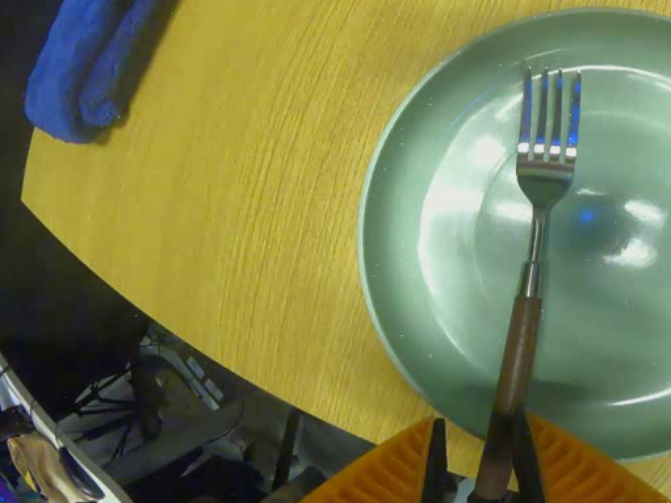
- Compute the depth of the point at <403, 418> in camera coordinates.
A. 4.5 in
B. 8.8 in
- B.
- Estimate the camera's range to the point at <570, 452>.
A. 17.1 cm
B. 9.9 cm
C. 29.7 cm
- B.
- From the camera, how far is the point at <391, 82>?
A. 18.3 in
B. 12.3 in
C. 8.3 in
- C.
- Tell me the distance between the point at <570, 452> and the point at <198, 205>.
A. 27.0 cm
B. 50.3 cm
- A.
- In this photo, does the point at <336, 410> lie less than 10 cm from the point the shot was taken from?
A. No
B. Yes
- A.
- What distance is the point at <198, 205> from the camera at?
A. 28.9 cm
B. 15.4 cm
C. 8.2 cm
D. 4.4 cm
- A.
